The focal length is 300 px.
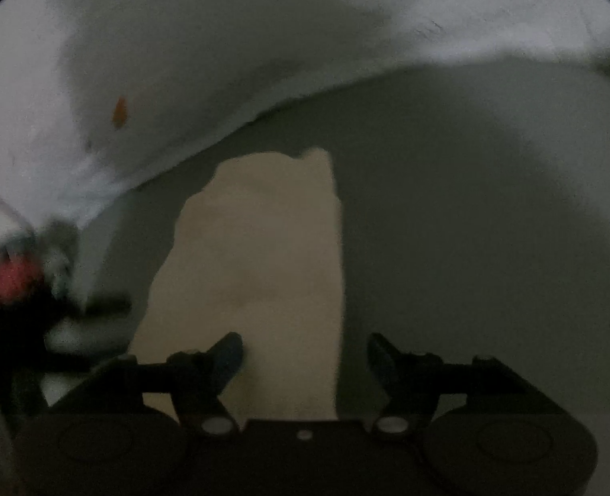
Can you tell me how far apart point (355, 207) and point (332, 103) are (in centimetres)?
18.0

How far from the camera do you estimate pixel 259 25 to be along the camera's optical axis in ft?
0.967

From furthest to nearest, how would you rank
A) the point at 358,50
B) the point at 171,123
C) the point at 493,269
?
the point at 171,123
the point at 358,50
the point at 493,269

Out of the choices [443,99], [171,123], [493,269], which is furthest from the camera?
[171,123]

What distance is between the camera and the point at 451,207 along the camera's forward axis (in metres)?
0.168

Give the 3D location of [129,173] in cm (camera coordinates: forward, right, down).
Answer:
(49.8, -34.0, -14.9)

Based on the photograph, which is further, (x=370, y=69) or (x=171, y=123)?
(x=171, y=123)

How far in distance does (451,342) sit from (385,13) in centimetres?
37.1

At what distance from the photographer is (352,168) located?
0.758 feet

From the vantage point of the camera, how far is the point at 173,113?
1.300 feet

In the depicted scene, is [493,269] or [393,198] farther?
[393,198]

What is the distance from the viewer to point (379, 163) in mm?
221

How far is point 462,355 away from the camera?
12.0 centimetres

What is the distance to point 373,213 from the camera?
19.5cm

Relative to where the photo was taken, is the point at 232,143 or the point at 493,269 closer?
the point at 493,269

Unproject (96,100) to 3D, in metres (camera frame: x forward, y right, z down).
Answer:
(0.347, -0.328, -0.239)

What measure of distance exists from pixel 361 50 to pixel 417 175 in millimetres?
247

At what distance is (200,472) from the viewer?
1.56 inches

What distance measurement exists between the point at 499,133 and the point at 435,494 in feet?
0.761

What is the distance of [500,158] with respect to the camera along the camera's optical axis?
0.169 metres

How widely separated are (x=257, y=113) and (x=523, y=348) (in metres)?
0.420

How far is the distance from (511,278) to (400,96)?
217mm

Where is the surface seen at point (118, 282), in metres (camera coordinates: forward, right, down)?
(0.344, -0.250, 0.042)
